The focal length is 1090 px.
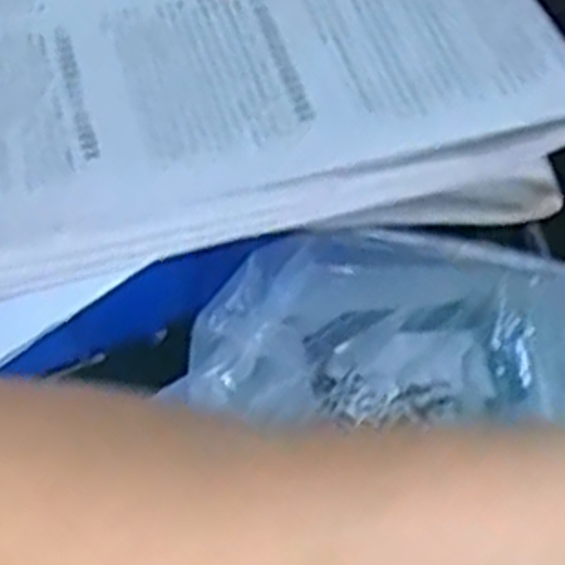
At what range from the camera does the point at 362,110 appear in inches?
15.14

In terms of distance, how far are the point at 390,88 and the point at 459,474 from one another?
0.19 meters

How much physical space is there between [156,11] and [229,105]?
0.06 m

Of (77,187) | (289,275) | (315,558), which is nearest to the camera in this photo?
(315,558)

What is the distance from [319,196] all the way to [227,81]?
0.185 feet

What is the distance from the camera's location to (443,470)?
9.45 inches

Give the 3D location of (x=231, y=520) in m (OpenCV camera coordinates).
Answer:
(-0.011, 0.051, 0.232)

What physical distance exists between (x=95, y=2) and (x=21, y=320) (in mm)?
142

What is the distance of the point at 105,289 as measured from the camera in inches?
13.65

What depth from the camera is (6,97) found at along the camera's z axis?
38.6 centimetres

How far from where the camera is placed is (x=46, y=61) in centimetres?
39.9

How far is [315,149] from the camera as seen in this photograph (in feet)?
1.23

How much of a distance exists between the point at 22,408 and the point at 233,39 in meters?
0.20

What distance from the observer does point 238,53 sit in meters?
0.40

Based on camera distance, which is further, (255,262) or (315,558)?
(255,262)

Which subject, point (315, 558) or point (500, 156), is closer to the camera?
point (315, 558)

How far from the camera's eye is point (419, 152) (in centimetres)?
37.9

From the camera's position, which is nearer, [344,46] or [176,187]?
[176,187]

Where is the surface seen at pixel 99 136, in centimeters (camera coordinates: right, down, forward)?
(-6.4, -5.1, 37.8)

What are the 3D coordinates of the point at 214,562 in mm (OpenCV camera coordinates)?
(-14, 58, 226)

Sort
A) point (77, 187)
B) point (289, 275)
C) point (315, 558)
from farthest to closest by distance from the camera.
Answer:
point (289, 275) > point (77, 187) > point (315, 558)

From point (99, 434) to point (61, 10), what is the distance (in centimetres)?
21.9

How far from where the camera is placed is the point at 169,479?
240 millimetres
